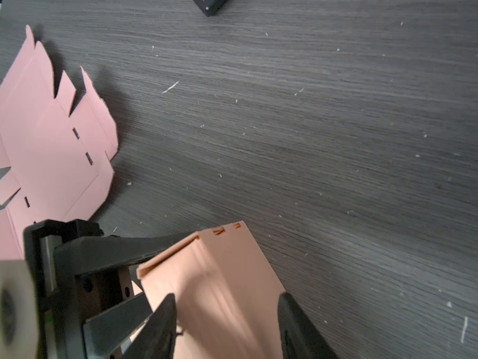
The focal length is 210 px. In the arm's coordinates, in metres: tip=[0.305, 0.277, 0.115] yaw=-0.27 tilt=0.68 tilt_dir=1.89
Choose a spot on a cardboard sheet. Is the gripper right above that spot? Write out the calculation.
Cardboard sheet: pixel (57, 150)
Where the gripper would land: (226, 303)
Gap right in the picture ≈ -0.306 m
Gap up in the picture ≈ 0.118 m
Picture right, in the arm's axes = (cos(yaw), sin(yaw)) = (cos(-0.27), sin(-0.27)) = (0.964, -0.267)
Picture up, in the arm's axes = (-sin(yaw), cos(yaw)) = (0.267, 0.964)
Move = gap right × picture right + gap up × picture up = -0.306 × (0.964, -0.267) + 0.118 × (0.267, 0.964) = (-0.263, 0.195) m
New position = tip + move = (0.305, 0.277) + (-0.263, 0.195) = (0.042, 0.472) m
Distance to move = √((-0.263)² + 0.195²) = 0.327 m
Lined up (within 0.02 m)? 0.327 ≥ 0.02, so no
